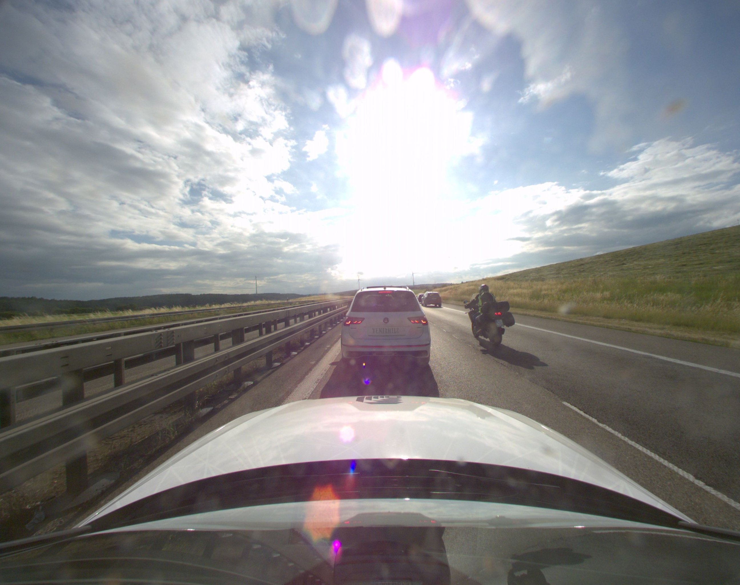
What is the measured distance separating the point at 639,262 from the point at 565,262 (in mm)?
40090

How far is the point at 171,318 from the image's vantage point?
2122cm

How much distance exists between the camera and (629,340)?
8.38 m

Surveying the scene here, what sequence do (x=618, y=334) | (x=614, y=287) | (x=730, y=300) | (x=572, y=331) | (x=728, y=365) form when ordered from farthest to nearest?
(x=614, y=287)
(x=730, y=300)
(x=572, y=331)
(x=618, y=334)
(x=728, y=365)

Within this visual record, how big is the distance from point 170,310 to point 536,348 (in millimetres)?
26185

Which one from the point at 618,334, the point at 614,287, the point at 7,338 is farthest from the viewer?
the point at 614,287

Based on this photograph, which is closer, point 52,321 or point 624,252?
point 52,321

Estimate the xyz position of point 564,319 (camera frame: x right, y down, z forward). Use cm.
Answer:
(994, 146, 1451)

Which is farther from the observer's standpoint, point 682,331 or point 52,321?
point 52,321

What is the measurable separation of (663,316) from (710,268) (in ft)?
76.4

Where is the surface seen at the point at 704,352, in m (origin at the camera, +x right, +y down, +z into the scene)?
(7.93, 1.47, 6.66)

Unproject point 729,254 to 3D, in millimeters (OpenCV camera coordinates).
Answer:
(38783, -3956, 30301)

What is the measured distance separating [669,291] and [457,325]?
64.4 ft

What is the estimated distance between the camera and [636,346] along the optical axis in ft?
24.9

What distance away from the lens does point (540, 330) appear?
417 inches

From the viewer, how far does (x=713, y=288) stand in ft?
61.1

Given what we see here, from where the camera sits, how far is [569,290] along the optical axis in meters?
30.4

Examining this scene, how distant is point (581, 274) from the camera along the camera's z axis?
45.7 metres

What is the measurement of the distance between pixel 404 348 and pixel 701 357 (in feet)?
22.5

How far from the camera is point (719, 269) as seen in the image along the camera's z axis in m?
25.3

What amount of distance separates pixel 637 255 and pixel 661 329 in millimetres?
56808

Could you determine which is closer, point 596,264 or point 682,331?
point 682,331

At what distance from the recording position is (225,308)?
2875 cm
